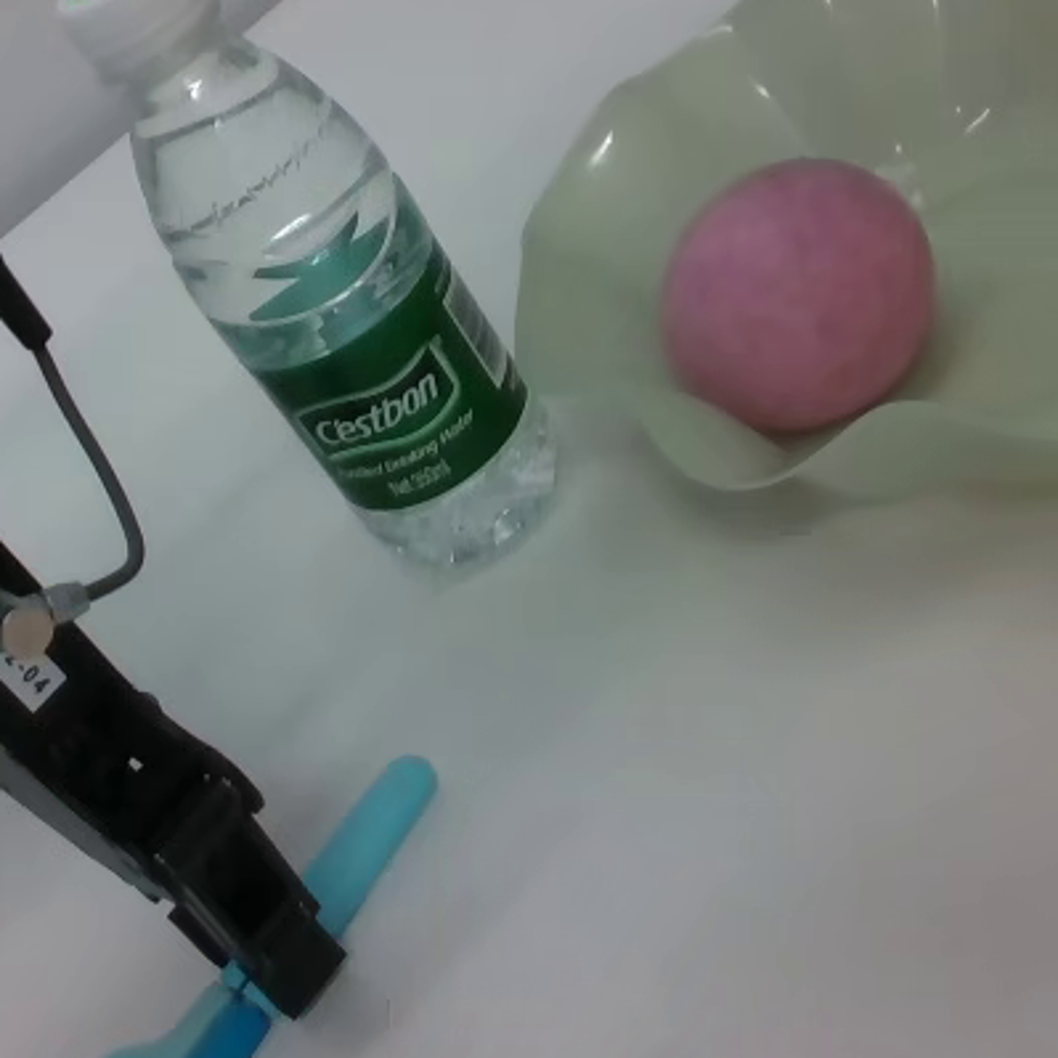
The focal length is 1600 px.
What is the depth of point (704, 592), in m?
0.387
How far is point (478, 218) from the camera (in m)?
0.570
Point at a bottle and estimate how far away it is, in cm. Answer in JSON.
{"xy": [338, 348], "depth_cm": 38.6}
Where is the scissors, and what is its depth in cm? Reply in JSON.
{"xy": [367, 844], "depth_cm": 37.6}
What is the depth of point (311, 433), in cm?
40.9
